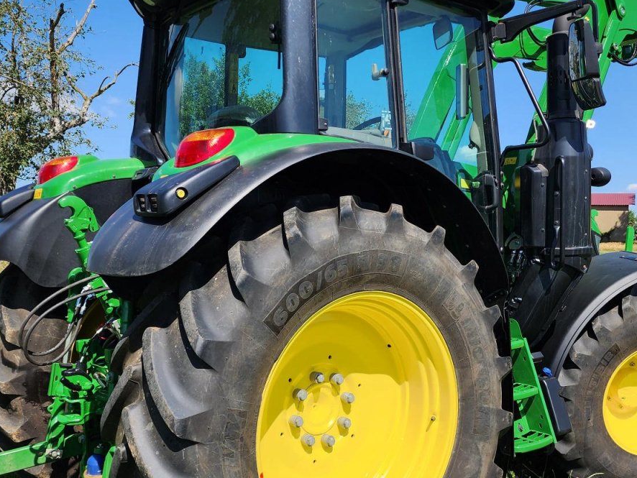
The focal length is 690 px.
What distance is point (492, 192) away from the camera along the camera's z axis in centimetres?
352

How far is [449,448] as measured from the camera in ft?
9.03

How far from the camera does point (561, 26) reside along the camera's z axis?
334 centimetres

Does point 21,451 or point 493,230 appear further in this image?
point 493,230

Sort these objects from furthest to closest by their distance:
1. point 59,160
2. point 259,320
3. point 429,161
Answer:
point 59,160 > point 429,161 > point 259,320

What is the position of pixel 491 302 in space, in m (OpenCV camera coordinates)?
(0.82, 0.30, 3.24)

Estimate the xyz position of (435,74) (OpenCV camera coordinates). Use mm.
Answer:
(574, -800, 3405)

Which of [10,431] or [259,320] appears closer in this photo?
[259,320]

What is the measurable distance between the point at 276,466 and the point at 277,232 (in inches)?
33.9

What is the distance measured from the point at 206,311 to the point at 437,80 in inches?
71.5

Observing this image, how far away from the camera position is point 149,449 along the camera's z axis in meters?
2.16

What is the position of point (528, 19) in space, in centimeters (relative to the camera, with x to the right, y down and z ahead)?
(103, -107, 338)

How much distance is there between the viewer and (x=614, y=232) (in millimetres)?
44593

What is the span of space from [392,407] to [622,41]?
10.2 feet

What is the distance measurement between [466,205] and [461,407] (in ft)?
2.76

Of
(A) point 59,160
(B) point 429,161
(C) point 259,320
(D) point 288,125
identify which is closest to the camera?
(C) point 259,320

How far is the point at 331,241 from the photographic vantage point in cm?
242

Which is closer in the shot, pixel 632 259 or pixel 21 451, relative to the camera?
pixel 21 451

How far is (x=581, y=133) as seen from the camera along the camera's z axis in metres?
3.60

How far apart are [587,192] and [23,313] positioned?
9.72ft

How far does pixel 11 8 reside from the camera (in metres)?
15.3

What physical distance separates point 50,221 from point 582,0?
2809 mm

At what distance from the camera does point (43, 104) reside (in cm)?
1504
